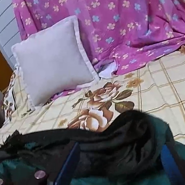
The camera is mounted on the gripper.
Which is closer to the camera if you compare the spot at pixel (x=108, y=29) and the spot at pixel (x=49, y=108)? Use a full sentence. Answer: Between the spot at pixel (x=108, y=29) and the spot at pixel (x=49, y=108), the lens is nearest to the spot at pixel (x=49, y=108).
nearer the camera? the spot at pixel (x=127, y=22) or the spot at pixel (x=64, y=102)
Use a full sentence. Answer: Of the spot at pixel (x=127, y=22) and the spot at pixel (x=64, y=102), the camera is closer to the spot at pixel (x=64, y=102).
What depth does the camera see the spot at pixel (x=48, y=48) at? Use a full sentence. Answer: Measured from the camera, the spot at pixel (x=48, y=48) is 735 mm away.
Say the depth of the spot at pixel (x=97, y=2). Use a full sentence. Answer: The spot at pixel (x=97, y=2) appears at a camera distance of 729 mm.
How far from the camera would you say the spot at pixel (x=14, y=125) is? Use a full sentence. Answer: The camera sees the spot at pixel (x=14, y=125) at a depth of 782 mm.
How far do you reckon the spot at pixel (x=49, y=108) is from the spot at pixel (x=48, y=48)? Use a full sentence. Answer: As the crow flies, the spot at pixel (x=49, y=108) to the spot at pixel (x=48, y=48) is 300 mm.
